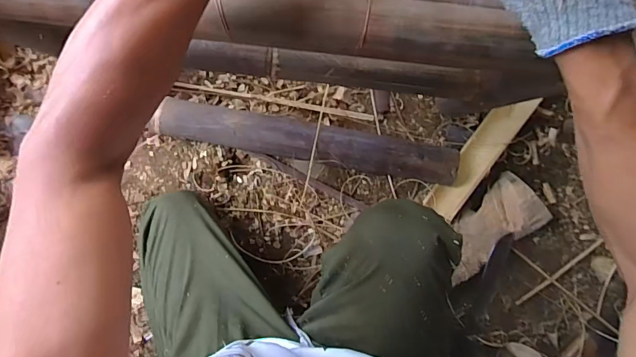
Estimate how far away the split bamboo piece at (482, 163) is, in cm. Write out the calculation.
Edge pixels: (538, 98), (447, 221)
Real span ≈ 28.5 cm
Span in the image = √((538 - 447)² + (221 - 98)²) = 153 px
Focal length ≈ 410 px
Depth = focal length × real span / span in the image = 410 × 28.5 / 153 = 76.4 cm
